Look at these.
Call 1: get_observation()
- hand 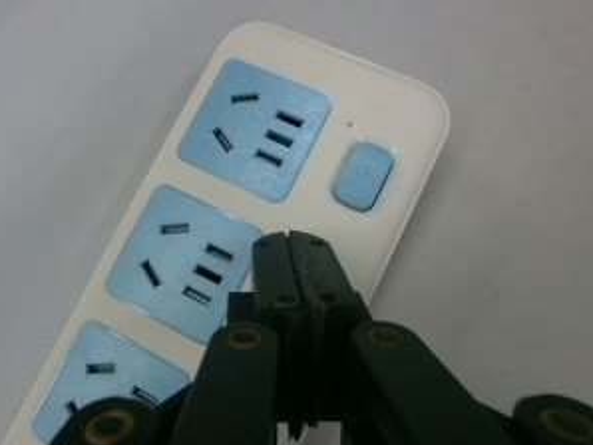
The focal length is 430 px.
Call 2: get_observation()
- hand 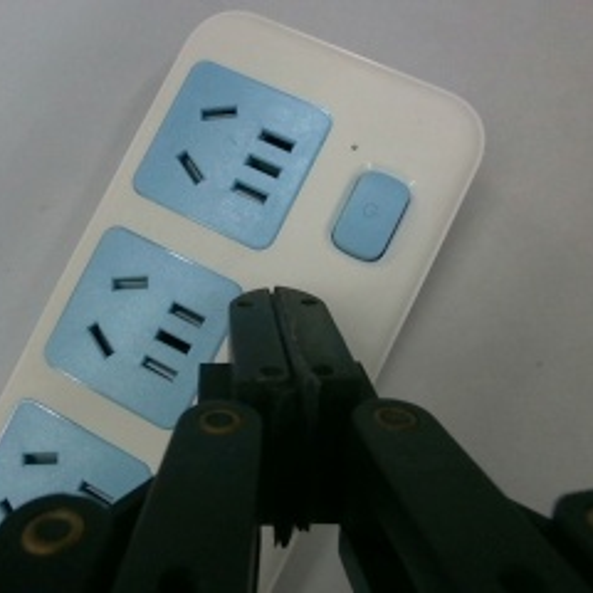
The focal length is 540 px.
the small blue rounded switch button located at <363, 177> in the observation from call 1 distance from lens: 12 centimeters.
